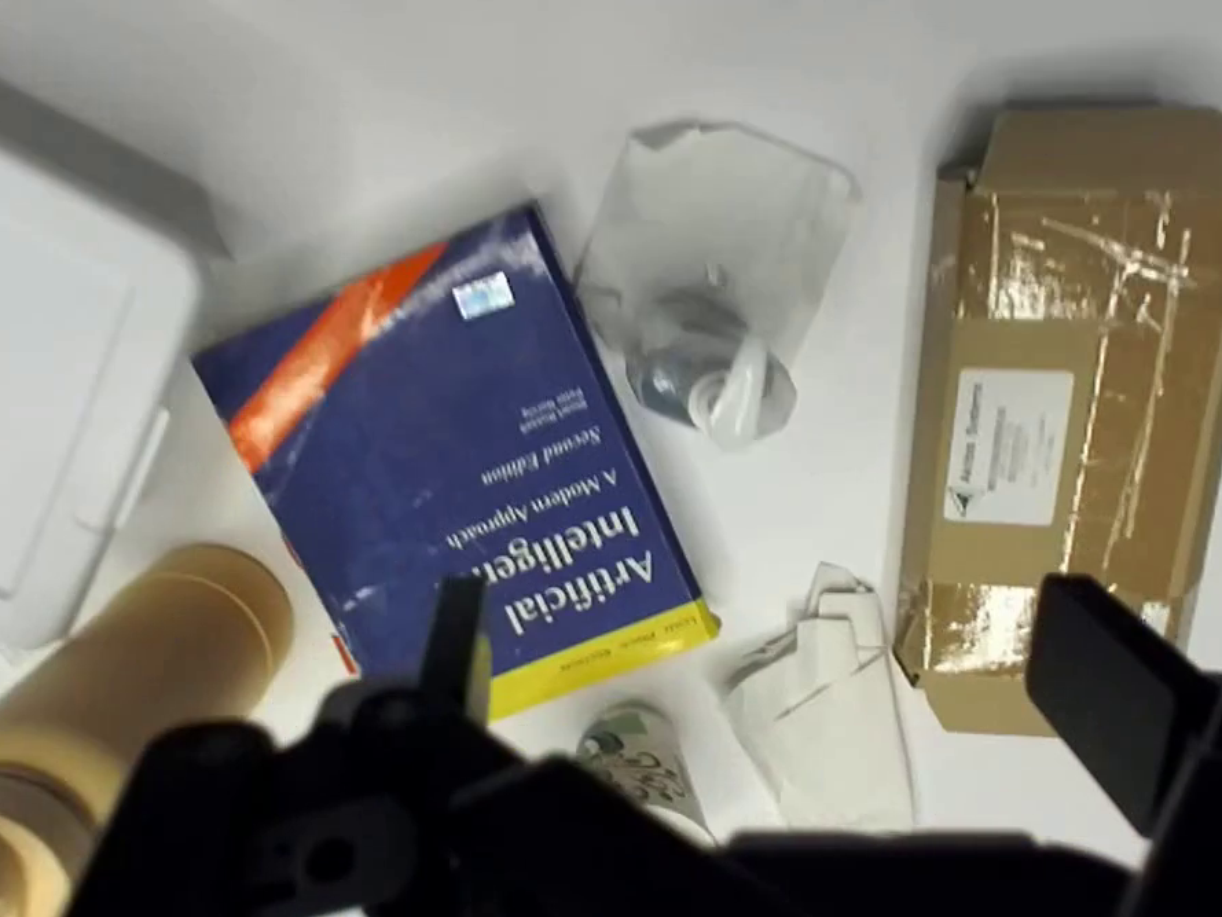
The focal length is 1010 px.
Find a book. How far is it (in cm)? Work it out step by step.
Location: (451, 410)
Opposite edges: (362, 276), (545, 702)
Size in the image = √((545 − 362)² + (702 − 276)²) = 464 px
Real size ≈ 23.8 cm
Depth = focal length × real size / size in the image = 1010 × 23.8 / 464 = 51.8 cm
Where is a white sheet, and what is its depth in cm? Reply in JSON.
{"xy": [832, 730], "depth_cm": 59.2}
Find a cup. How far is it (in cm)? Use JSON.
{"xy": [637, 755], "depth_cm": 53.2}
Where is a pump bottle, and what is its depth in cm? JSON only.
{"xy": [675, 371], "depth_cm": 47.2}
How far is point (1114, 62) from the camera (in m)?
0.481
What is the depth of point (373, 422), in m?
0.497
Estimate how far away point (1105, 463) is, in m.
0.476
